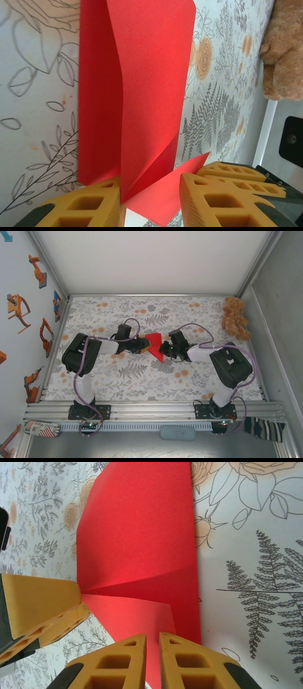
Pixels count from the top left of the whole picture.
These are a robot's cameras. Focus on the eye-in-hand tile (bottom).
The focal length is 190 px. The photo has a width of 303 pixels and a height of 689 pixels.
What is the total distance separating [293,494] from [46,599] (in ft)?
0.43

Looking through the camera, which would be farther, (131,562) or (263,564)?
(131,562)

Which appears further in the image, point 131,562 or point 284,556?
point 131,562

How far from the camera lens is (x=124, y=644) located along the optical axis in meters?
0.08

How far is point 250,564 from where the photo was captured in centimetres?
9.0

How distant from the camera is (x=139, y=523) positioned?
12.6 centimetres

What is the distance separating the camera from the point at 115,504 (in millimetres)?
138

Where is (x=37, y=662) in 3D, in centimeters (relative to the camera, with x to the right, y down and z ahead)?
(-18.3, 14.0, 29.6)

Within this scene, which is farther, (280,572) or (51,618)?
(51,618)

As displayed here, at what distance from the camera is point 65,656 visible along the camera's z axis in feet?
0.75

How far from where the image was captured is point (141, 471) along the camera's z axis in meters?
0.12

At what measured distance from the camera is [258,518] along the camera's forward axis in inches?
3.41

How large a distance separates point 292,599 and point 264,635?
0.02m

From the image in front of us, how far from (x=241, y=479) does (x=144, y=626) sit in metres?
0.10

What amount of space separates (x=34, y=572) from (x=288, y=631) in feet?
1.04

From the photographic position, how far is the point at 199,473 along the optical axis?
10.5 cm

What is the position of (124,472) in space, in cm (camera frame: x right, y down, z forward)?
(-2.0, -7.4, 13.3)
